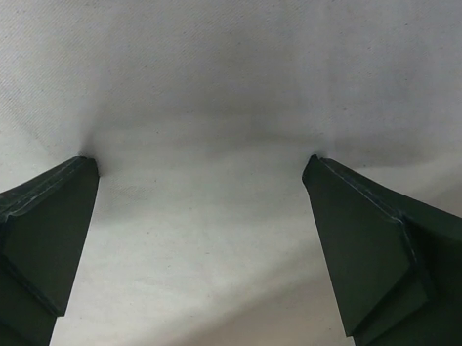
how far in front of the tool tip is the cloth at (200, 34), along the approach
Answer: About 1.9 cm, forward only.
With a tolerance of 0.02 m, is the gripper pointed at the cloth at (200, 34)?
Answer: no
